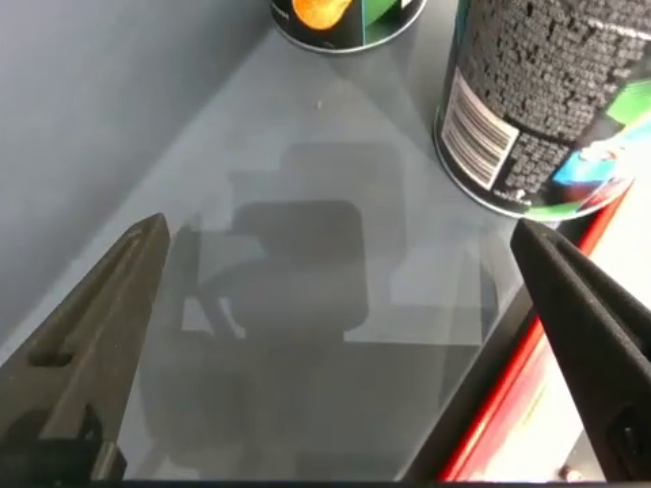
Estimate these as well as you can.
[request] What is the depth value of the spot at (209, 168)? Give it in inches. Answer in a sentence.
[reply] The camera sees the spot at (209, 168) at a depth of 6.8 in.
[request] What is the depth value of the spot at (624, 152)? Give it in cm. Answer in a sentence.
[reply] The estimated depth of the spot at (624, 152) from the camera is 10.9 cm.
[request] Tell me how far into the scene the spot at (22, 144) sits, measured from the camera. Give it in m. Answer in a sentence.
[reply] Seen from the camera, the spot at (22, 144) lies at a depth of 0.193 m.
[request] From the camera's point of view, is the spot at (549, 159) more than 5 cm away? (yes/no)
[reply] yes
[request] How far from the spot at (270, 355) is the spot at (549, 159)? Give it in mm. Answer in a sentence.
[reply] As the crow flies, the spot at (549, 159) to the spot at (270, 355) is 99 mm.
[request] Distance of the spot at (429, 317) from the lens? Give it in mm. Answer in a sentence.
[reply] Looking through the camera, the spot at (429, 317) is about 142 mm away.
